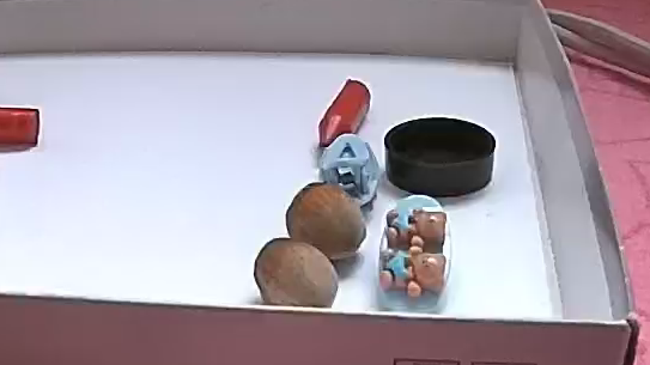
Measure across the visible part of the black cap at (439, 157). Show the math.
Real size ≈ 3.2 cm
Opposite edges: (386, 157), (493, 157)
Size in the image = 493 − 386 = 107 px
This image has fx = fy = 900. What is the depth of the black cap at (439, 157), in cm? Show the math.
Distance from the camera = focal length × real size / size in the image = 900 × 3.2 / 107 = 26.9 cm
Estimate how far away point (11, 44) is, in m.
0.362
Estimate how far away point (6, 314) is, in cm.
16.3
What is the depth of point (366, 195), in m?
0.250
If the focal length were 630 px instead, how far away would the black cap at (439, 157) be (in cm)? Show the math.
Distance from the camera = focal length × real size / size in the image = 630 × 3.2 / 107 = 18.8 cm
